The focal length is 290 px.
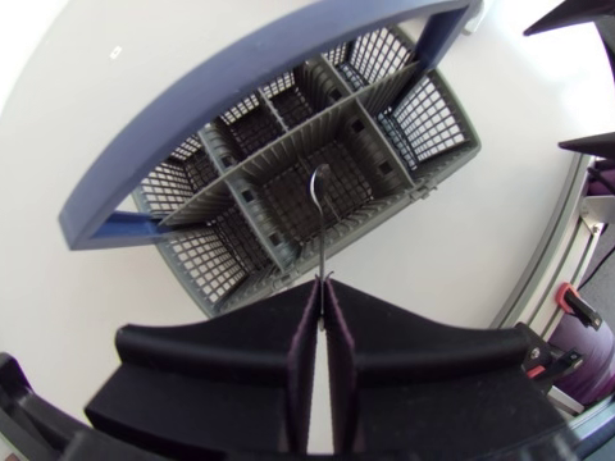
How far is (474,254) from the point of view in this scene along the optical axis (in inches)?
11.43

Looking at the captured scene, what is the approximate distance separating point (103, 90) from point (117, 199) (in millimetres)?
343

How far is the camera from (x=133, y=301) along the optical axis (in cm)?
30.4

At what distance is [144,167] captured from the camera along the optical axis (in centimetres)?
7.8

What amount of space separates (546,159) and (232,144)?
1.251 ft

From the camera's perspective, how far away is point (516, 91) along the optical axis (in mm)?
274

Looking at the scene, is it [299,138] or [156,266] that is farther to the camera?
[156,266]

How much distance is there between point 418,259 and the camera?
11.50 inches

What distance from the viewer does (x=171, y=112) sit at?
7.4cm

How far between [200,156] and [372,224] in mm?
200

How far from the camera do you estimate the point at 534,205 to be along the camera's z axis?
28.4cm

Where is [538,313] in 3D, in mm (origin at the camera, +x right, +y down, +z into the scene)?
(272, 105, 255)

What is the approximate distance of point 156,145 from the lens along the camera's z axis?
76mm

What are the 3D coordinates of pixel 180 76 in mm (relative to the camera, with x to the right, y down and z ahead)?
(-154, -179, 284)

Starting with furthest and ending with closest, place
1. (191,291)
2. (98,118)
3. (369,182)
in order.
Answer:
(98,118) → (369,182) → (191,291)

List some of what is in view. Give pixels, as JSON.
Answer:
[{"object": "spoon", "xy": [318, 196]}, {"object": "basket", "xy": [432, 128]}]

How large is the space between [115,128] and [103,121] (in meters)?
0.03

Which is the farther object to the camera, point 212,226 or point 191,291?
point 212,226
